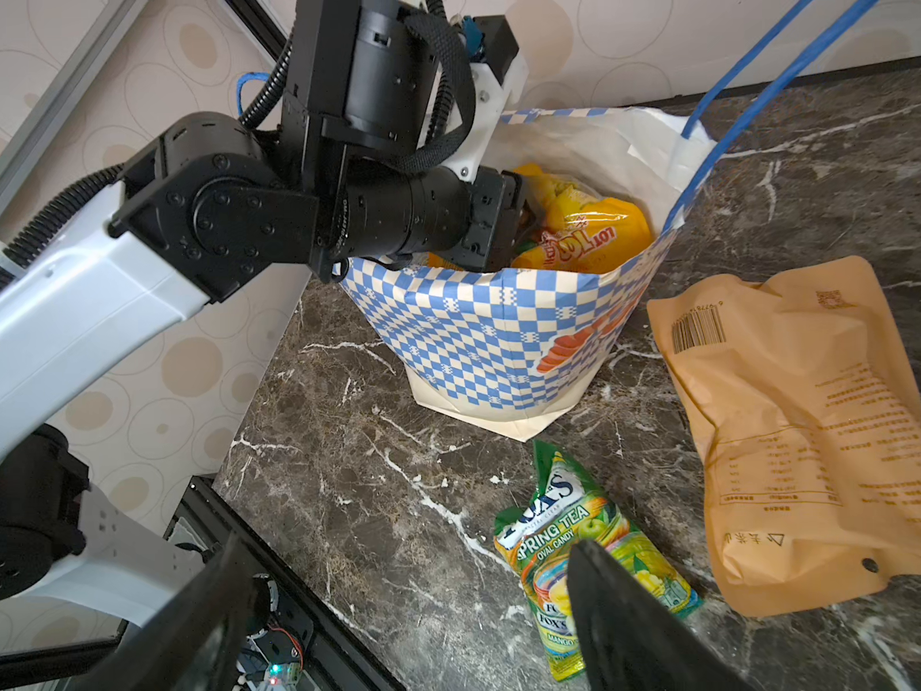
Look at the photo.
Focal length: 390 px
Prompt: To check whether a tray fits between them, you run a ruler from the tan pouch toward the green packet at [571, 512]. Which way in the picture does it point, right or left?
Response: left

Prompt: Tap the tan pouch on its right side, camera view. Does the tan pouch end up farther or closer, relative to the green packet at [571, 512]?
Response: closer

